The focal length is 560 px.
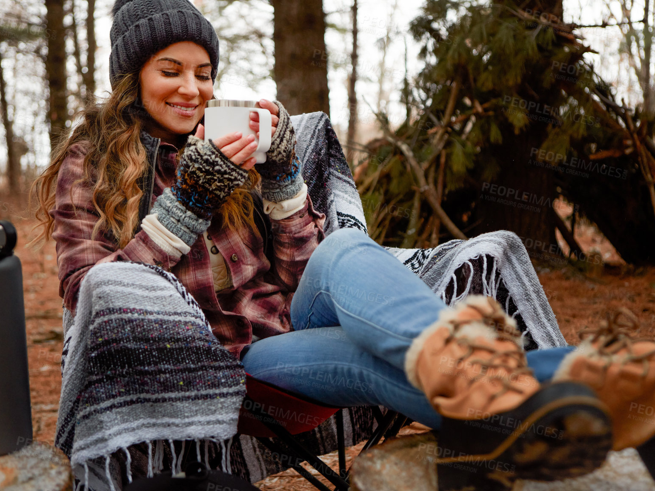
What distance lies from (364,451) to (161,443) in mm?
492

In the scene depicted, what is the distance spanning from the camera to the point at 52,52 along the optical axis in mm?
6218

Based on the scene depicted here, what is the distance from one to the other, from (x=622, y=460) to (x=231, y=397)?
2.55 feet

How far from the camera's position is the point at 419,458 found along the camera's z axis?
1.05 m

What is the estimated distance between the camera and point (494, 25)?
3.26m

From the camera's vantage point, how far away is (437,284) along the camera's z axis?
158 centimetres

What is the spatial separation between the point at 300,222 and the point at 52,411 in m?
1.81

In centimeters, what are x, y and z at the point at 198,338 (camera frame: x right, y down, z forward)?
(-27, 20, 118)

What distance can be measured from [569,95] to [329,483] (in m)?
2.62

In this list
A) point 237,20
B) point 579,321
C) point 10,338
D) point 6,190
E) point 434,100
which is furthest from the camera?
point 6,190

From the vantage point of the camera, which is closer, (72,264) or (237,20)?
(72,264)

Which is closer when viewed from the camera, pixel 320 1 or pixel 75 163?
pixel 75 163

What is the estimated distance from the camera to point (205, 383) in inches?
46.0

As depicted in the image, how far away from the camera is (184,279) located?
1532mm

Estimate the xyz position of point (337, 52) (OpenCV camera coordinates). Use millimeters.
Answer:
(136, -2582, 7526)

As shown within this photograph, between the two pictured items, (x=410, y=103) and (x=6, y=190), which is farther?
(x=6, y=190)

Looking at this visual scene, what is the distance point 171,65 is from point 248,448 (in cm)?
117

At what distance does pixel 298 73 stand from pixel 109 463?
238cm

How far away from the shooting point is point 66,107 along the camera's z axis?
6208 millimetres

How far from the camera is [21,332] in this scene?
1039mm

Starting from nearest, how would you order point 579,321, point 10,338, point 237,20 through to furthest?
point 10,338, point 579,321, point 237,20

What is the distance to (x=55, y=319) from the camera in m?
4.17

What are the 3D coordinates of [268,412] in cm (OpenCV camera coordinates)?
(-14, 40, 136)
